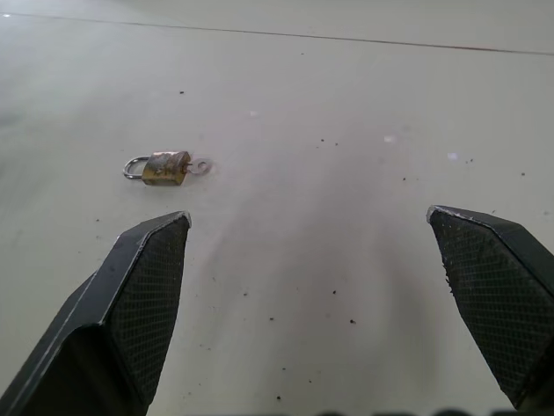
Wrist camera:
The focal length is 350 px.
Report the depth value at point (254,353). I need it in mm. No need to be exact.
129 millimetres.

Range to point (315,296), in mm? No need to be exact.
I'd say 140 millimetres.

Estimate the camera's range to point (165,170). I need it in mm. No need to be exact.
Depth: 188 millimetres.

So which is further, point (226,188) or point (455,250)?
It's point (226,188).

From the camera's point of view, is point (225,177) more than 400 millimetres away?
no

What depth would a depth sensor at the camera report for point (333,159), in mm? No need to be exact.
Around 183 millimetres.

